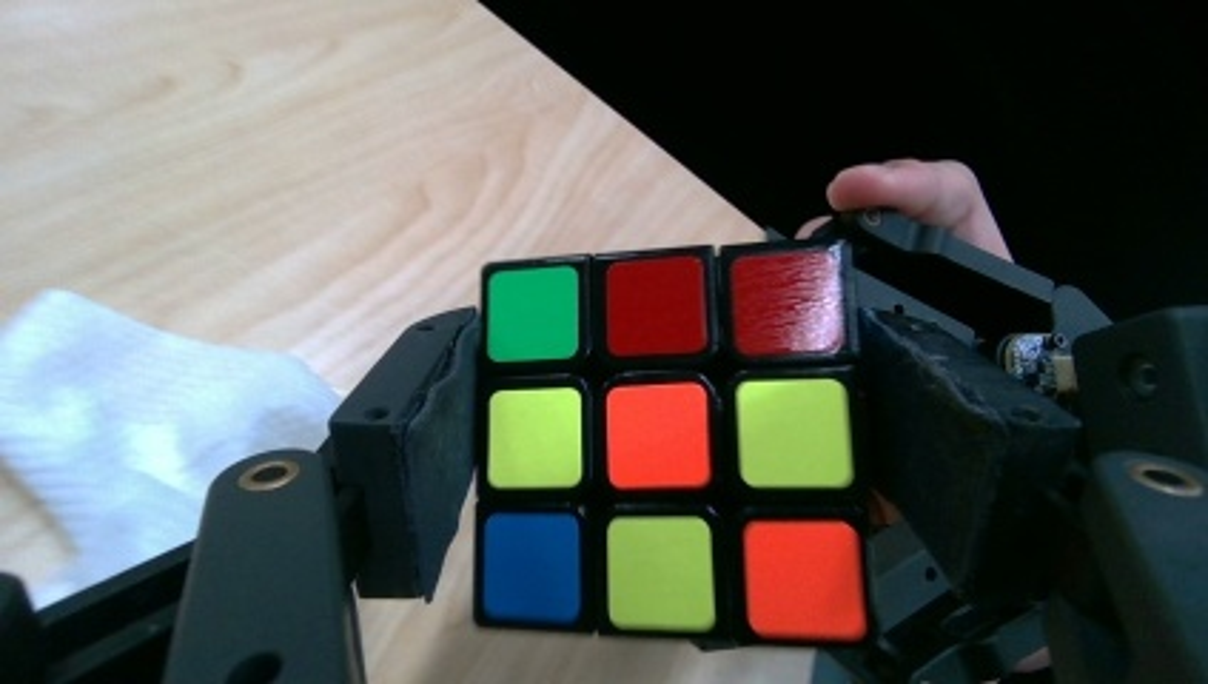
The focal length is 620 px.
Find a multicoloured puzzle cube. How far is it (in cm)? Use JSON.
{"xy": [673, 488], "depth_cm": 8.8}
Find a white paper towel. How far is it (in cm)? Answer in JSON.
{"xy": [135, 406], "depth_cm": 17.8}
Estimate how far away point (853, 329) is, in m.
0.089
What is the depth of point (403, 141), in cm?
30.8
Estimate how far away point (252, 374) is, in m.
0.200
